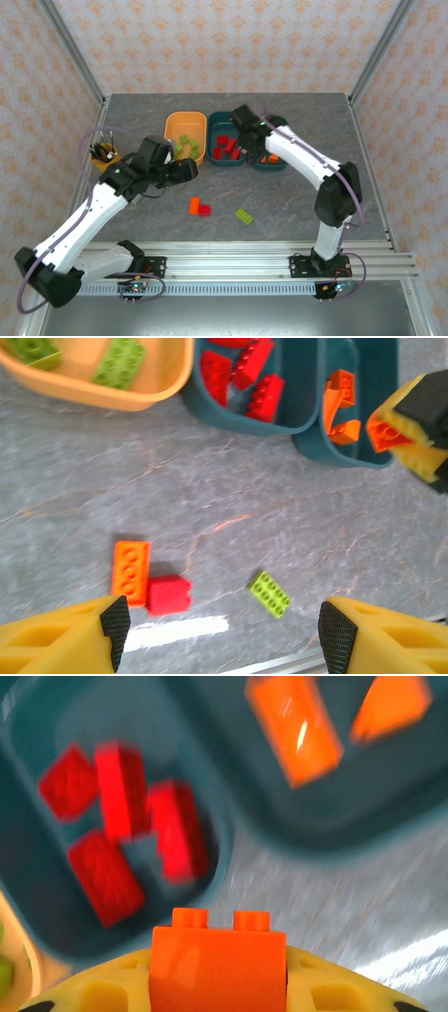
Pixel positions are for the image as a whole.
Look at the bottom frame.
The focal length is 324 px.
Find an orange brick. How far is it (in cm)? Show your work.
Location: (217, 975)
Endpoints: (149, 984), (286, 984)
Size in pixels = 286 - 149 = 137 px
Actual size: about 3.0 cm
Depth = focal length * actual size / size in pixels = 324 * 3.0 / 137 = 7.1 cm
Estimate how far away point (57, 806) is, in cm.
24.9
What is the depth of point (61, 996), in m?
0.065
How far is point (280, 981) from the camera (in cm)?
7.0
